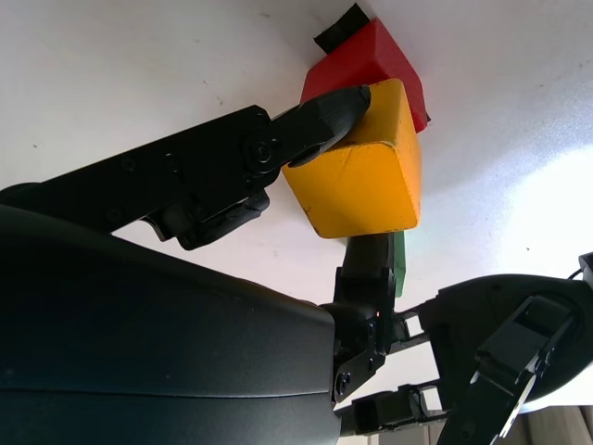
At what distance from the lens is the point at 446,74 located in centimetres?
20.2

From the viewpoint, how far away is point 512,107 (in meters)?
0.209

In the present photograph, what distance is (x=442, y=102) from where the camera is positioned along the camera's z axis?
215 mm

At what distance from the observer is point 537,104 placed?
205mm

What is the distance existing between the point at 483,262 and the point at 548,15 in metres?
0.202

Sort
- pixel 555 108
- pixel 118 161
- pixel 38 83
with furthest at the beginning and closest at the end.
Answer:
pixel 38 83
pixel 555 108
pixel 118 161

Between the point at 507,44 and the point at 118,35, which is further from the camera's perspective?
the point at 118,35

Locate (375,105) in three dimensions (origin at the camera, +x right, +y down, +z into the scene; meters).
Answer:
(0.026, -0.044, 0.135)

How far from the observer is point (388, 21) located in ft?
0.612

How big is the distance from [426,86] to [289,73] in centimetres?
8.0

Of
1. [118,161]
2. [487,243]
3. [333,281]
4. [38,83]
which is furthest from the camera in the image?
[333,281]

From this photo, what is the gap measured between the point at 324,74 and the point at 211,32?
7.3 cm

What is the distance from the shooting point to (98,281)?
0.051m

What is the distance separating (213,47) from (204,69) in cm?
1.6

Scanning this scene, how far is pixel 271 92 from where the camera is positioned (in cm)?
22.8

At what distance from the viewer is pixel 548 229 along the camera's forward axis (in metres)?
0.274

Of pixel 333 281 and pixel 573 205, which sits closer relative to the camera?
pixel 573 205

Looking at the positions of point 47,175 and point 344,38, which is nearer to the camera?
point 344,38

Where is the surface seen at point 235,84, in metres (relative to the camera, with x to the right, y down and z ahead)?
(-0.043, -0.087, 0.228)

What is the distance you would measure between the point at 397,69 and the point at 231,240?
23.3cm

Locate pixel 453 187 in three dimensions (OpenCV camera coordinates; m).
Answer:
(0.107, -0.026, 0.261)

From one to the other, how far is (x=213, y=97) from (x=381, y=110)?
144 mm

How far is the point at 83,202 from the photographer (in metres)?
0.071
